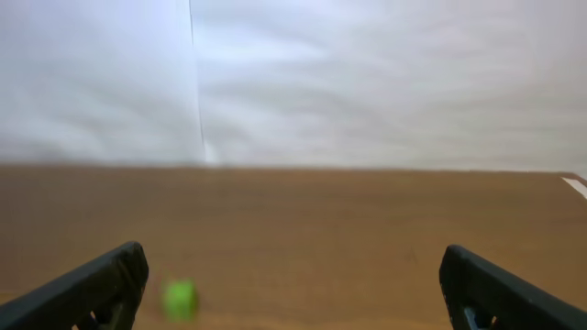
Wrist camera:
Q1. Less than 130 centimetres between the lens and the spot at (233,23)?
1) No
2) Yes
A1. 2)

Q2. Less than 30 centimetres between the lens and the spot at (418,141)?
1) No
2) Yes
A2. 1)

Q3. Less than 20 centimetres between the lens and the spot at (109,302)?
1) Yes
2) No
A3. 1)

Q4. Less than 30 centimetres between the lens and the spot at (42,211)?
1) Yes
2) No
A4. 2)

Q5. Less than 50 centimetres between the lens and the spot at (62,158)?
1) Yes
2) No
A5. 2)

